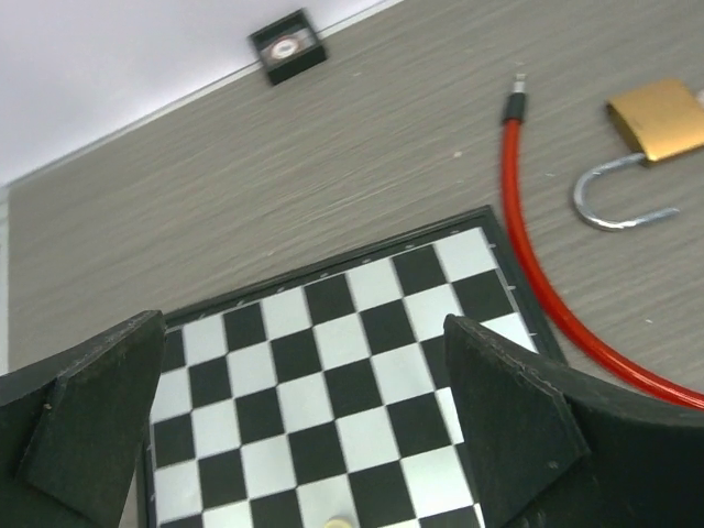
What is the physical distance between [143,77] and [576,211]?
0.457 metres

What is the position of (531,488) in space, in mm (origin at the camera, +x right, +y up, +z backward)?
(34, -43, -94)

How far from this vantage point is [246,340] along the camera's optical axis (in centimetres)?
36.9

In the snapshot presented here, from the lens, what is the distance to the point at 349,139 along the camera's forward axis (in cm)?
45.6

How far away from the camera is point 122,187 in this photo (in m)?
0.493

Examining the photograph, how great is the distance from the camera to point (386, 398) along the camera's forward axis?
0.330 metres

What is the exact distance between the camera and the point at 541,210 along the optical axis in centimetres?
38.7

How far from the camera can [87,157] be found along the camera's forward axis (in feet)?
1.722

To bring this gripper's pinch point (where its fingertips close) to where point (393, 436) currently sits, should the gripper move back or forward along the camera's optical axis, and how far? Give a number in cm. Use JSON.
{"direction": "forward", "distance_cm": 17.1}

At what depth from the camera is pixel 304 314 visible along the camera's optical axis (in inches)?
14.53

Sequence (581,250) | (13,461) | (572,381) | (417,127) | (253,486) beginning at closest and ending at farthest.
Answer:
(13,461) → (572,381) → (253,486) → (581,250) → (417,127)

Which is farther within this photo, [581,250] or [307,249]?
[307,249]

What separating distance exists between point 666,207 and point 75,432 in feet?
1.333

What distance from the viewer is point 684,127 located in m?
0.376

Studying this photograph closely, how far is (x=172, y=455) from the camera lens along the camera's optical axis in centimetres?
34.3

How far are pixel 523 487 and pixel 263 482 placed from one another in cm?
26.5

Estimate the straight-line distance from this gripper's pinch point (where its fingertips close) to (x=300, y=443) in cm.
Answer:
21.0

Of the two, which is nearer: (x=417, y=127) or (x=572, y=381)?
(x=572, y=381)

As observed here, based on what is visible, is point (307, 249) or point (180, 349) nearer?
point (180, 349)

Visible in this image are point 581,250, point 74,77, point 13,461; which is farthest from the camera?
point 74,77

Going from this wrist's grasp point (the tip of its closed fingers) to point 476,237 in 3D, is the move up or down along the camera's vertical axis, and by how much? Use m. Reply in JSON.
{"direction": "up", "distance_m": 0.039}

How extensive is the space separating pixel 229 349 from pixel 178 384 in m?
0.049

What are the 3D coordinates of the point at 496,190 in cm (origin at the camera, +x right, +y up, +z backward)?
(11.8, 6.0, -40.2)

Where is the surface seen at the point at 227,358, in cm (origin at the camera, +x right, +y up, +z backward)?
(-9.9, -7.4, -36.6)

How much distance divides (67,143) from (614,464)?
622mm

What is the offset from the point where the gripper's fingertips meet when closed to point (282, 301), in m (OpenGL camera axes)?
(-0.040, -0.011, -0.229)

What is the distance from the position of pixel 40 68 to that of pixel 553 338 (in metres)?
0.535
